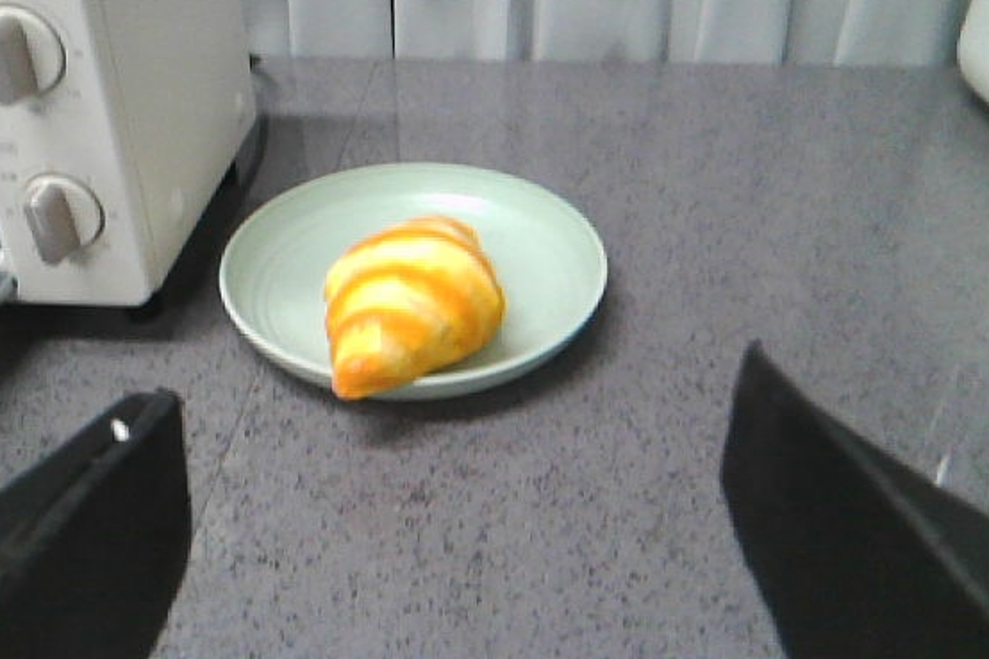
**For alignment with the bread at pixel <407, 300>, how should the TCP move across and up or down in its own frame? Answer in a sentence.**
In the gripper's frame, pointing the fingers straight at the bread at pixel <407, 300> calls for a shift of 1.6 cm to the left and 9.4 cm down.

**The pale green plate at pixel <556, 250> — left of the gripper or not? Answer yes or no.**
No

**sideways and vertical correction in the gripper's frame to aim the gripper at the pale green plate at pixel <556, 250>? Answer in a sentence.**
It's 6.1 cm to the right and 11.9 cm down in the gripper's frame.

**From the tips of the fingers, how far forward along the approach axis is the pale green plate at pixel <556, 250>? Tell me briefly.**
About 34.5 cm along the axis.

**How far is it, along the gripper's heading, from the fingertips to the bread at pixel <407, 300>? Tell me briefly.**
About 23.3 cm along the axis.

